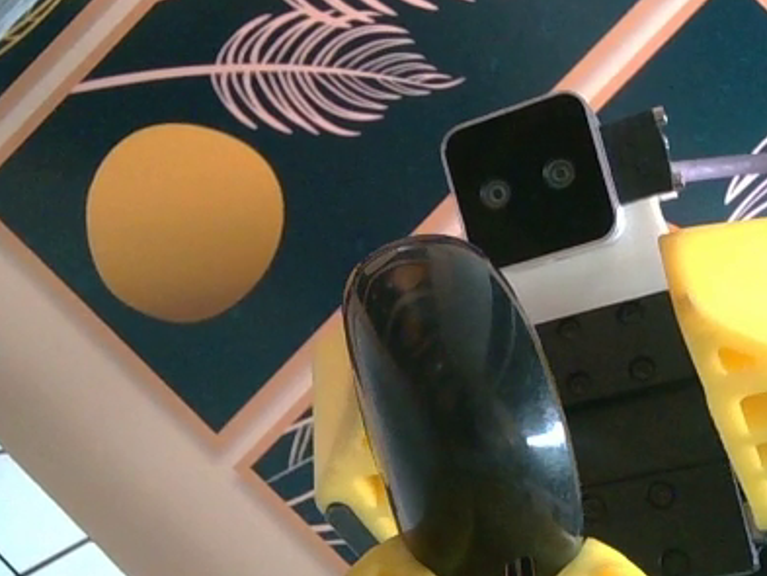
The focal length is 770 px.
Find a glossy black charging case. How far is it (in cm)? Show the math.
Position in the image: (459, 409)
Endpoints: (376, 456), (558, 396)
Span in the image = sqrt((558 - 376)^2 + (456 - 396)^2) = 192 px
Real span ≈ 2.2 cm
Distance from the camera = focal length * real span / span in the image = 770 * 2.2 / 192 = 8.8 cm
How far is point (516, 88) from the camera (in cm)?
68.3
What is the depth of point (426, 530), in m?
0.08
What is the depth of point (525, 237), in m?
0.21
